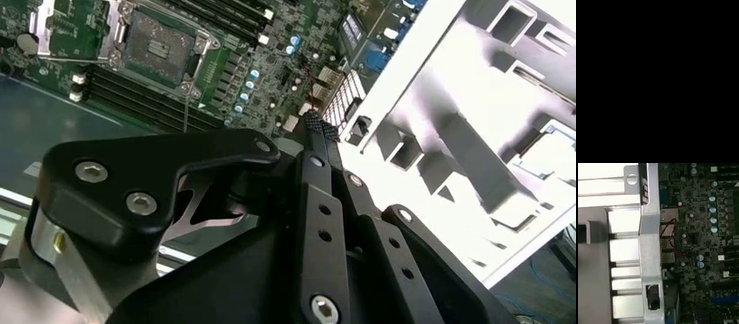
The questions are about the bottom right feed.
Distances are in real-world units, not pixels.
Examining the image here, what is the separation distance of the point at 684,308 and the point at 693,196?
149mm

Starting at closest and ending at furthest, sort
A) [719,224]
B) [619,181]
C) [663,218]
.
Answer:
1. [663,218]
2. [719,224]
3. [619,181]

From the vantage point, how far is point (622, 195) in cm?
38.6

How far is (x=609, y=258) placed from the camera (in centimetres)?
39.2

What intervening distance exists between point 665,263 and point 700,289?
0.199 feet

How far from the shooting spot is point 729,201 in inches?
13.54

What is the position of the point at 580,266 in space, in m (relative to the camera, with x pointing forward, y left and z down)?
(0.393, 0.107, 0.031)

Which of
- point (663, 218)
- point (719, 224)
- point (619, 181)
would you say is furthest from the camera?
point (619, 181)

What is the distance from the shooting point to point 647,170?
0.226 m

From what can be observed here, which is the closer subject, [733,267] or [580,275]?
[733,267]

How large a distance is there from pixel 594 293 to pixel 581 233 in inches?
3.32

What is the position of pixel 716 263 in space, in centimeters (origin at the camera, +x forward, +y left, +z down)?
(35.7, -7.8, 2.7)

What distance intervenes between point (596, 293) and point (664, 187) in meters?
0.175

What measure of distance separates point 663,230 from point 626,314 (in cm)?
14.0

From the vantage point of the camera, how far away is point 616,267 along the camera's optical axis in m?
0.393

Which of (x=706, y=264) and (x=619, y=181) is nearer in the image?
(x=706, y=264)

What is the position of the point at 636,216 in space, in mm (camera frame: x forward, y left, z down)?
(385, 30, -39)

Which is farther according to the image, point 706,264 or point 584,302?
point 584,302

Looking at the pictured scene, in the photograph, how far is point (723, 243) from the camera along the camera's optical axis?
355mm

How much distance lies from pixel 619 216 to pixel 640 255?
183mm

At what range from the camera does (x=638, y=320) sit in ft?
1.298

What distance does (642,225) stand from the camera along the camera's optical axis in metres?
0.220

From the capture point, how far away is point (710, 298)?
0.362m
